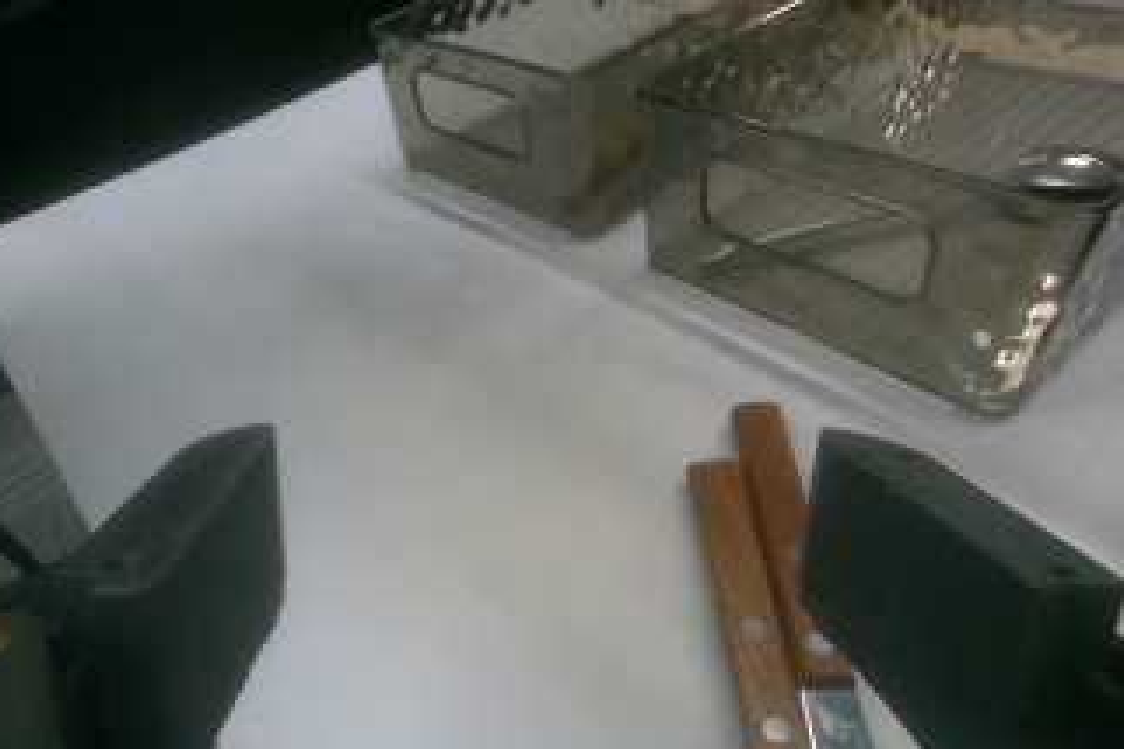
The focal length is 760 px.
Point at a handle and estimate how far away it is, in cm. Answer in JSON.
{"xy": [716, 481], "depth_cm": 22.8}
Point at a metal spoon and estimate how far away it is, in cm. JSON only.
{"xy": [1062, 169], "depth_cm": 31.4}
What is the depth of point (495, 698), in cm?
20.3
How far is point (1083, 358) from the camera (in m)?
0.252
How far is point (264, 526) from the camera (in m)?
0.091
